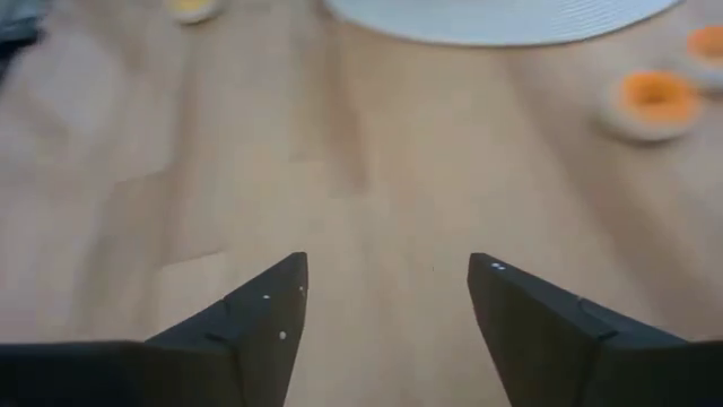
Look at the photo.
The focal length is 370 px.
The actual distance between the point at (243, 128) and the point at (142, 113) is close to 10.0 cm.
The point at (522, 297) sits 7.9 cm from the camera.
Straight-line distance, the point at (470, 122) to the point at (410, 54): 8.5 cm.
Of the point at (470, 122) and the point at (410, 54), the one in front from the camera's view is the point at (470, 122).
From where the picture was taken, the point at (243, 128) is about 27.4 cm away.
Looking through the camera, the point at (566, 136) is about 22.2 cm away.
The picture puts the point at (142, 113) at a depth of 30.4 cm.
